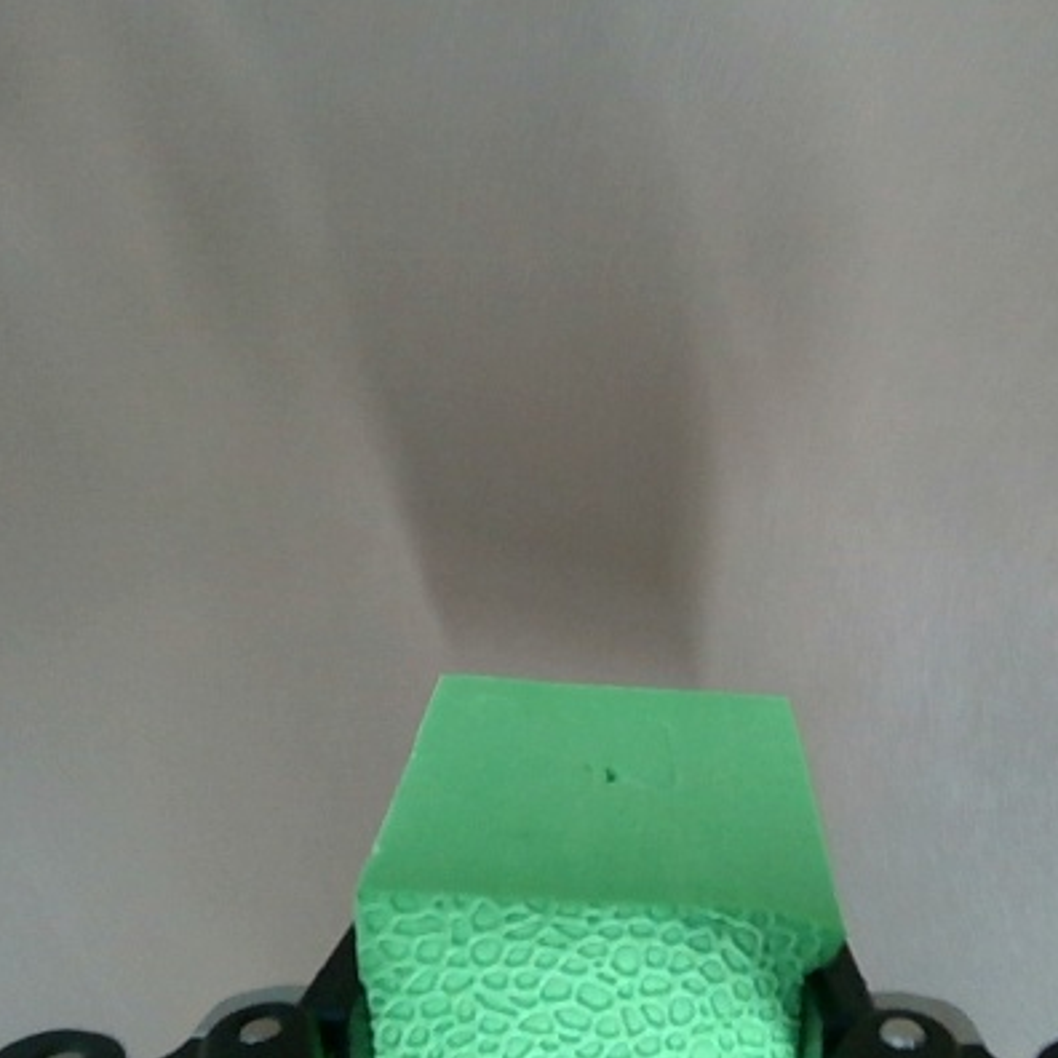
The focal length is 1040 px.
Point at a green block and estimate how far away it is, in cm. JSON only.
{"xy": [594, 920], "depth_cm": 12.4}
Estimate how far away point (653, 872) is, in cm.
13.0
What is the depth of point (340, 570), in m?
0.257
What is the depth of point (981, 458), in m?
0.232
